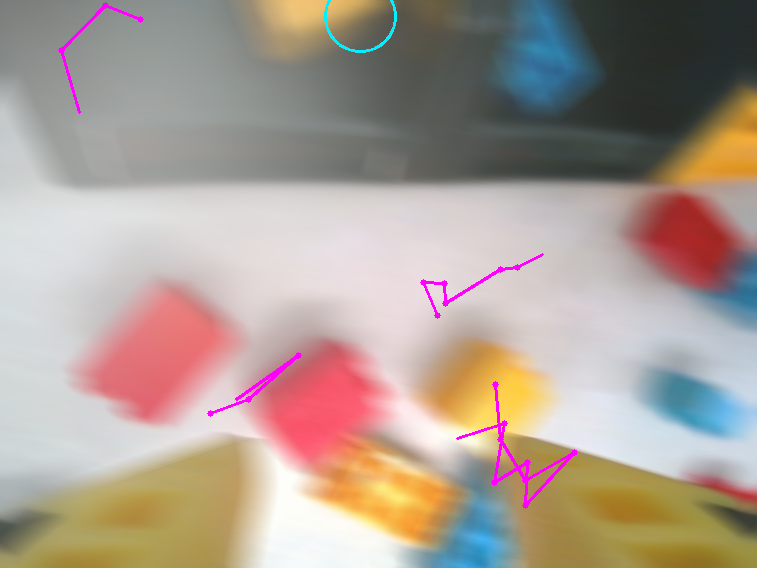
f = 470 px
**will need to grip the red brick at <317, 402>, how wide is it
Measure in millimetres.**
46

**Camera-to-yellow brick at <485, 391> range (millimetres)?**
197

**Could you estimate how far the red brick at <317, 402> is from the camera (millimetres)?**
173

